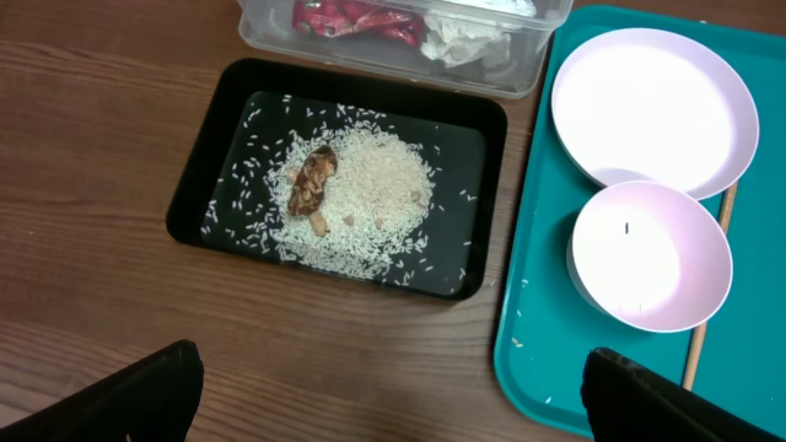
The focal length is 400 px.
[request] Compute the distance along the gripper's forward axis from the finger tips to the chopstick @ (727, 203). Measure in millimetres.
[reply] roughly 261 mm
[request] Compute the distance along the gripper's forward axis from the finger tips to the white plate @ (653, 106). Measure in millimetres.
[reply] roughly 327 mm
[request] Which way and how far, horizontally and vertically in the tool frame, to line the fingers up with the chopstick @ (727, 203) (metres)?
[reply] right by 0.304 m, down by 0.070 m
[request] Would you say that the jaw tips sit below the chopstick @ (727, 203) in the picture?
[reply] yes
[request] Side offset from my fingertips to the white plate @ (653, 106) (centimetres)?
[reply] right by 25.4 cm
